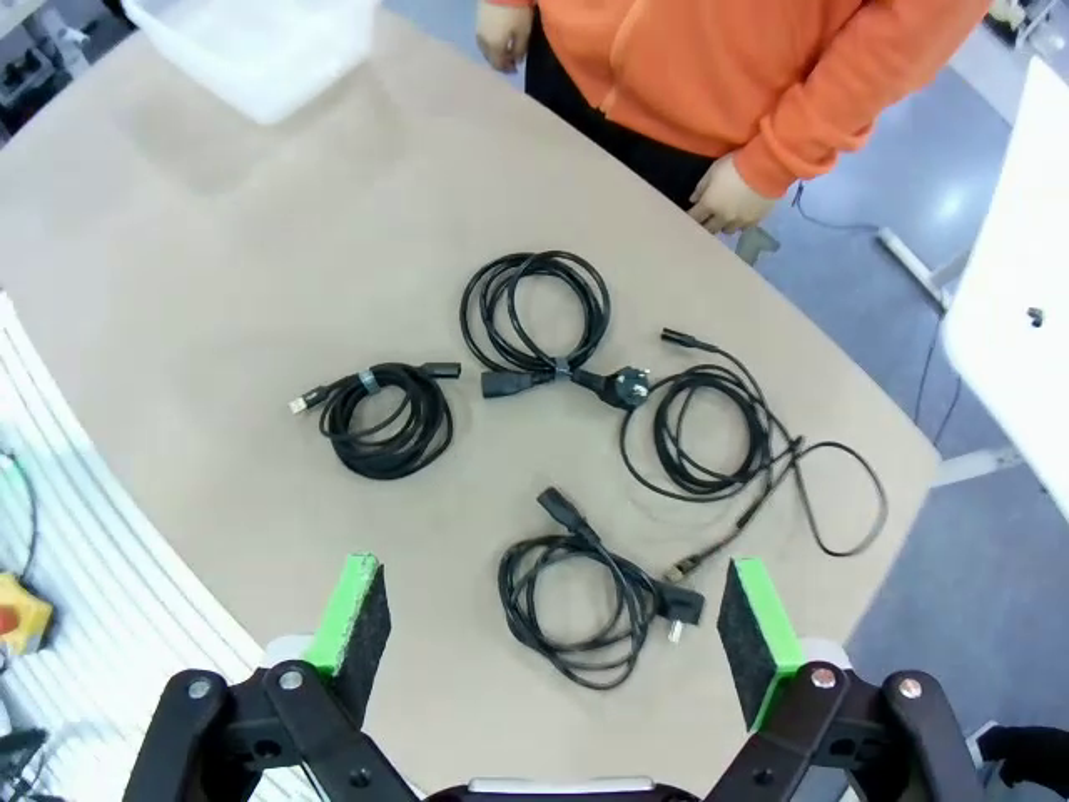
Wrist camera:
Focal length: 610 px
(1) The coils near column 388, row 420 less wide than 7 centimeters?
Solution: no
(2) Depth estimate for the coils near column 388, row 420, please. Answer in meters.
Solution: 0.521 meters
